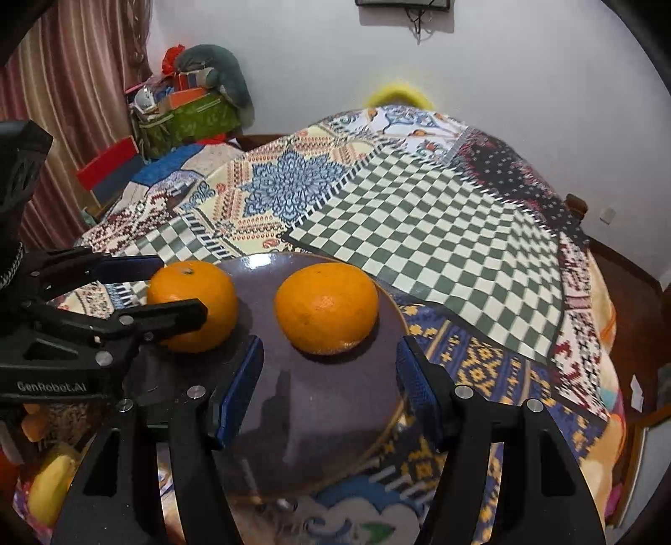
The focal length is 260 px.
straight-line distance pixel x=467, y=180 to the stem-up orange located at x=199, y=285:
31.1 centimeters
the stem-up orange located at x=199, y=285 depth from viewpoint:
14.7 centimeters
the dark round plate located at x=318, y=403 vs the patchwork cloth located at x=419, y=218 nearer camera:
the dark round plate
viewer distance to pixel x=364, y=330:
14.1 centimeters
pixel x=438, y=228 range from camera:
23.1 centimeters
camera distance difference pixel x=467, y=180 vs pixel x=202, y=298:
13.2 centimeters
